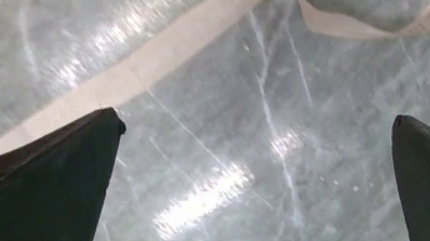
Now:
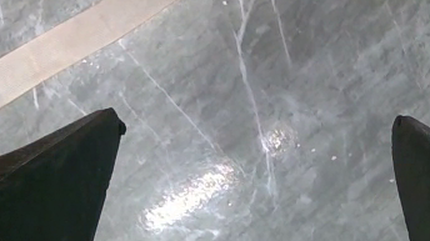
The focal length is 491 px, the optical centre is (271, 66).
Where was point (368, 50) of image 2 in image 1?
[384, 85]
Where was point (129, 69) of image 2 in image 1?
[158, 115]
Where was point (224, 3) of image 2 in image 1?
[246, 48]
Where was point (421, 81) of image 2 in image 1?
out of view
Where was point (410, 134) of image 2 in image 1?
on the gripper
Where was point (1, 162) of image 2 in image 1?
on the gripper
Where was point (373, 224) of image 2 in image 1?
out of view
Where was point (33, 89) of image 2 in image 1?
hidden
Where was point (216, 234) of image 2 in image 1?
out of view
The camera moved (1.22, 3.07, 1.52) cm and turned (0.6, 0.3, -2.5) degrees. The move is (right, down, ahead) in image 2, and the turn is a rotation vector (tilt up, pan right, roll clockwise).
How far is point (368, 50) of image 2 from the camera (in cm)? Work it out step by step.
Match in image 1: (384, 85)
Lens distortion: small
Without the rotation = (384, 85) rotated by (-0.6, -0.3, 2.5) degrees = (380, 95)
Parallax in y = 95 − 50 = 45 px
Pixels from centre = 95 − 66 = 29 px
Depth = (focal length × move down − pixels from centre × move ahead) / parallax = (491 × 3.07 − 29 × 1.52) / 45 = (1507.37 − 44.08) / 45 = 1463.29 / 45 = 32.5 cm
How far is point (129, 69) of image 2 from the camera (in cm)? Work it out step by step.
Match in image 1: (158, 115)
Lens distortion: small
Without the rotation = (158, 115) rotated by (-0.6, -0.3, 2.5) degrees = (153, 115)
Parallax in y = 115 − 69 = 46 px
Pixels from centre = 115 − 66 = 49 px
Depth = (focal length × move down − pixels from centre × move ahead) / parallax = (491 × 3.07 − 49 × 1.52) / 46 = (1507.37 − 74.48) / 46 = 1432.89 / 46 = 31.1 cm
